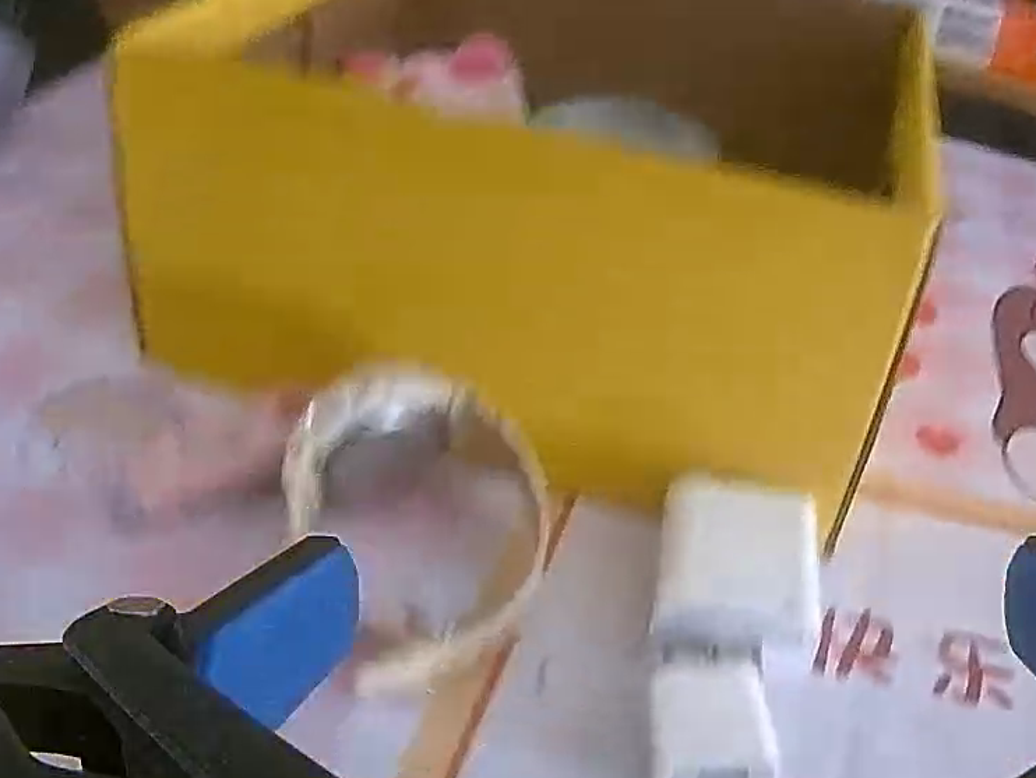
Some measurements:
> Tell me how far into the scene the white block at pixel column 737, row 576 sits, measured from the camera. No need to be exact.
~10 inches
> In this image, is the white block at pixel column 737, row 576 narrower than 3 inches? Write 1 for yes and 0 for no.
1
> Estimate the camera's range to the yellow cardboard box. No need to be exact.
~11 inches
